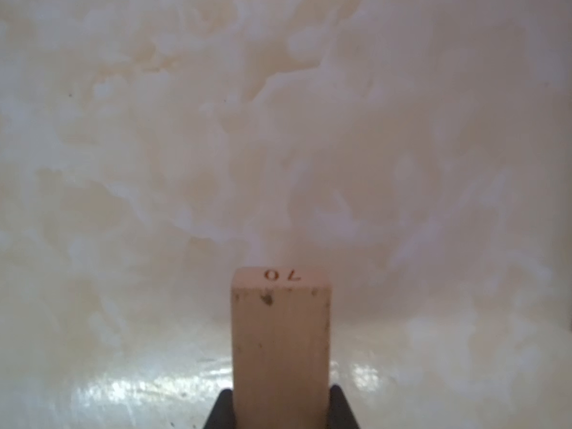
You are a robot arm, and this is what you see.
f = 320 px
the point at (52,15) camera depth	10.6 centimeters.
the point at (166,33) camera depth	10.9 centimeters.
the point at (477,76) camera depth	11.7 centimeters.
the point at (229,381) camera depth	12.5 centimeters.
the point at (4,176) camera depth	11.1 centimeters.
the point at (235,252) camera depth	12.0 centimeters.
